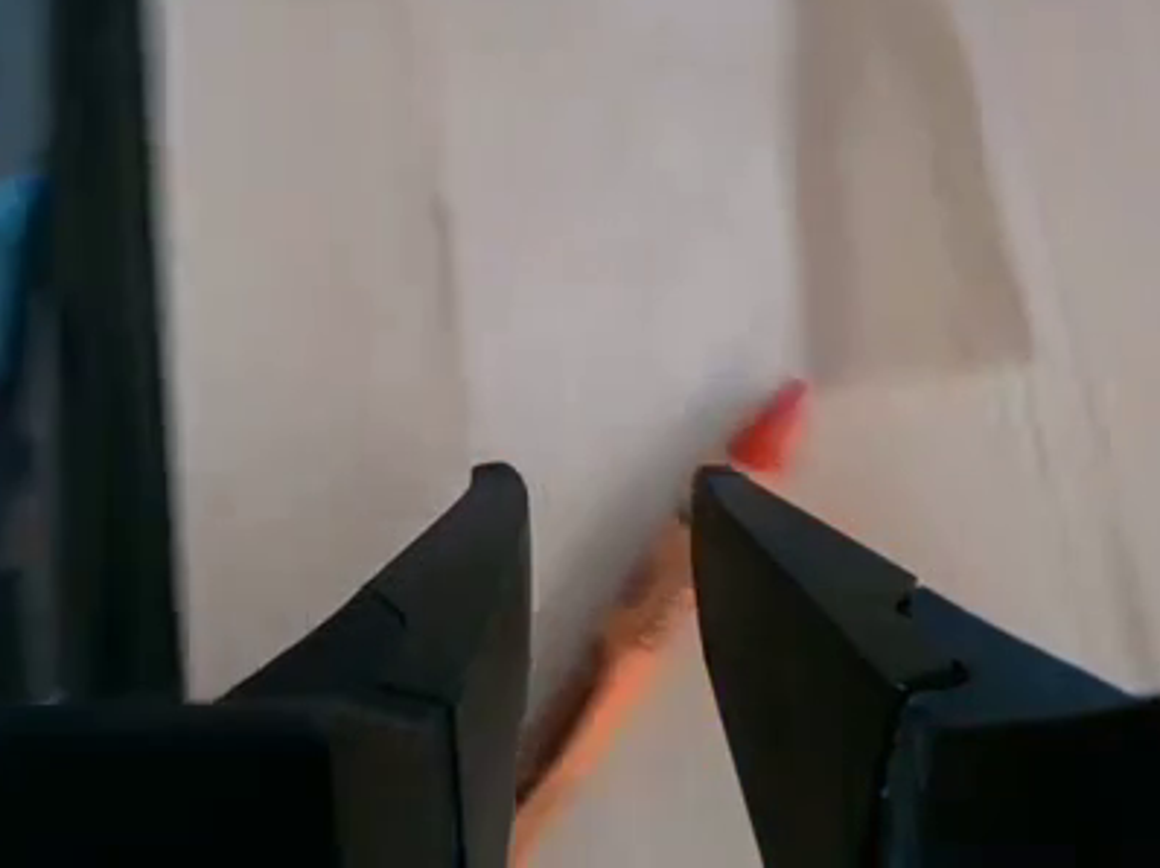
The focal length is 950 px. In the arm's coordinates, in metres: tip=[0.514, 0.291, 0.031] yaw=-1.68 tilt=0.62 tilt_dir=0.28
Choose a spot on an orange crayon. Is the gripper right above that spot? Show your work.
Orange crayon: at (668, 584)
Where the gripper would land: (657, 510)
Gap right in the picture ≈ 0.001 m
Gap up in the picture ≈ -0.011 m
Picture right, in the arm's axes = (cos(yaw), sin(yaw)) = (cos(-1.68), sin(-1.68)) = (-0.109, -0.994)
Picture up, in the arm's axes = (-sin(yaw), cos(yaw)) = (0.994, -0.109)
Move = gap right × picture right + gap up × picture up = 0.001 × (-0.109, -0.994) + (-0.011) × (0.994, -0.109) = (-0.011, 0.000) m
Target = tip + move = (0.514, 0.291) + (-0.011, 0.000) = (0.503, 0.291) m
Length of the move = √((-0.011)² + 0.000²) = 0.011 m
Lined up (within 0.02 m)? 0.011 < 0.02, so yes
